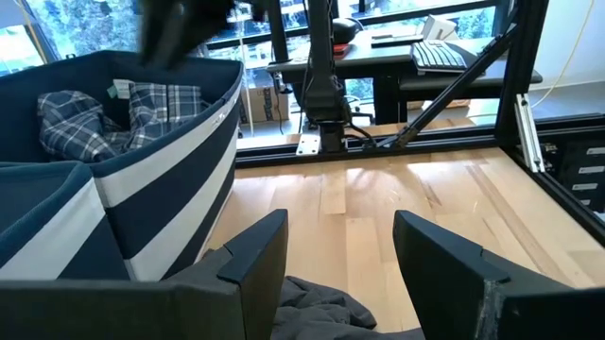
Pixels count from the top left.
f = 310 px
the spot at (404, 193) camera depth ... 55.9 cm.
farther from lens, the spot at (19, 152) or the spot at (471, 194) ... The spot at (471, 194).
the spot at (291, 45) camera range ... 101.7 cm.
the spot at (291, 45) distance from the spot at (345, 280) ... 83.9 cm.
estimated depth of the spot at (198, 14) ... 28.1 cm.
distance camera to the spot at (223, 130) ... 42.1 cm.
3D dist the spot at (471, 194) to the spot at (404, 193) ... 11.3 cm.
